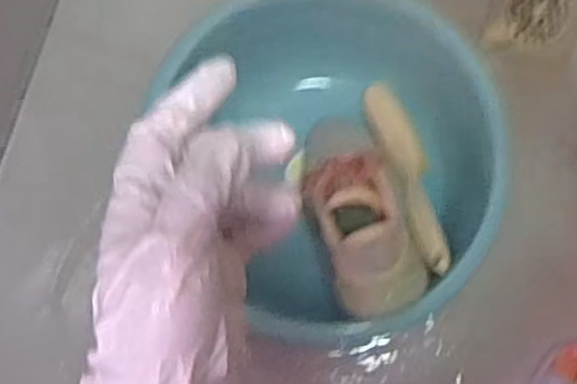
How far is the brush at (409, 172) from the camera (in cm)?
72.6
